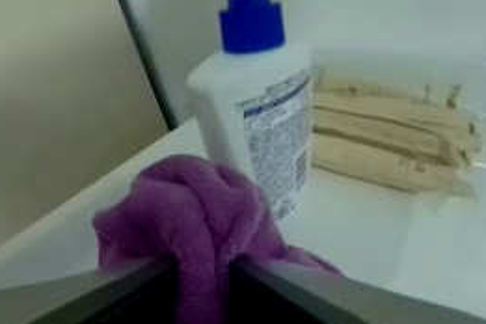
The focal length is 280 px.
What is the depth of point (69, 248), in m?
0.175
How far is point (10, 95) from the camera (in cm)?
44.1
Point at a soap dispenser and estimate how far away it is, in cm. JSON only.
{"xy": [248, 94], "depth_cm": 12.0}
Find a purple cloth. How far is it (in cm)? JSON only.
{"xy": [190, 209], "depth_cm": 10.4}
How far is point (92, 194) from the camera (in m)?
0.207
